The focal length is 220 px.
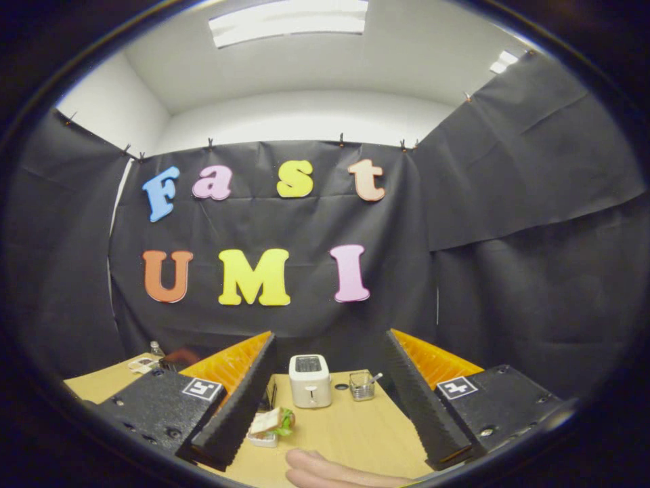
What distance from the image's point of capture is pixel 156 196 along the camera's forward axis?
0.95 metres

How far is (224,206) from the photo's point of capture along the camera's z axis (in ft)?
3.49

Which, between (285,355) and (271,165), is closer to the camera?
(285,355)

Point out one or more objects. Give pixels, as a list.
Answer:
- lit panel light (288,22)

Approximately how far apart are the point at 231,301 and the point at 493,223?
1.24 m

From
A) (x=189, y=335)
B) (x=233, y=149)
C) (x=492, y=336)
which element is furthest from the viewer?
(x=233, y=149)

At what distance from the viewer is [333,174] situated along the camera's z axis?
1162 millimetres

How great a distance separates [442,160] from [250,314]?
4.331 ft

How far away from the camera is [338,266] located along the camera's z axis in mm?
1057

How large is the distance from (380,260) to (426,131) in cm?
131.6

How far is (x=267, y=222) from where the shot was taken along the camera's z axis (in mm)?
1073

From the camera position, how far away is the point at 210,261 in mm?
998

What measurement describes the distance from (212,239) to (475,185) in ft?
4.23

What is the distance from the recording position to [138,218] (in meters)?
0.89

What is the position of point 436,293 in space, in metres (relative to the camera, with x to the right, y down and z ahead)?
(0.614, 0.307, 1.057)

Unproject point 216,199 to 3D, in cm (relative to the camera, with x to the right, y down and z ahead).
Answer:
(-59.1, -27.8, 106.1)

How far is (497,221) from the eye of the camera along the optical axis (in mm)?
643

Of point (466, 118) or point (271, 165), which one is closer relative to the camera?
point (466, 118)
